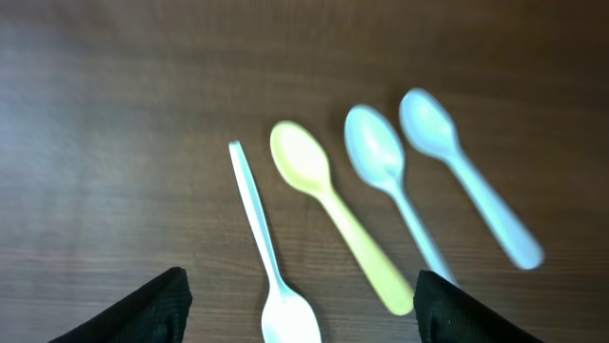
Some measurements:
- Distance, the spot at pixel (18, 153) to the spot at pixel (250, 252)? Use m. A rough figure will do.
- Approx. 0.17 m
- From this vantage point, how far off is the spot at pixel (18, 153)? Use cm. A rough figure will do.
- Approx. 21 cm
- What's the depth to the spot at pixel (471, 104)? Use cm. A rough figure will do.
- Approx. 24 cm
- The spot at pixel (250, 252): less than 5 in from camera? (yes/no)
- No
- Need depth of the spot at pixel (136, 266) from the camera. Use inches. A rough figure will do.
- Approx. 8 in
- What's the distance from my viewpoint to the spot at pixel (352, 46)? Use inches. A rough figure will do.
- Approx. 9 in
